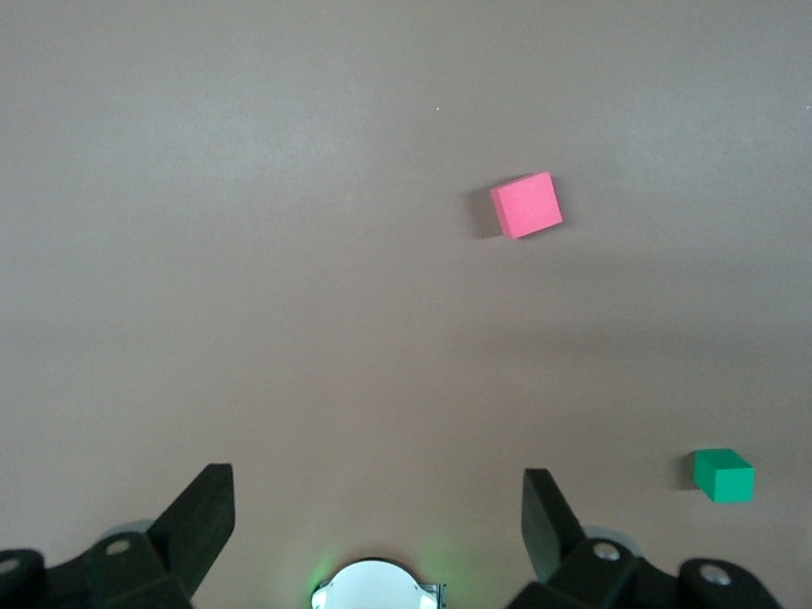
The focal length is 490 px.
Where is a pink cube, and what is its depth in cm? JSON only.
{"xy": [525, 202], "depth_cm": 55.0}
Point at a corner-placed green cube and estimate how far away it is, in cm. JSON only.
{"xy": [723, 475], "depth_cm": 63.4}
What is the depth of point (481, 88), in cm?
57.6
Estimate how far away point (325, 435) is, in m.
0.686
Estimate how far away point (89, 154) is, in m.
0.602
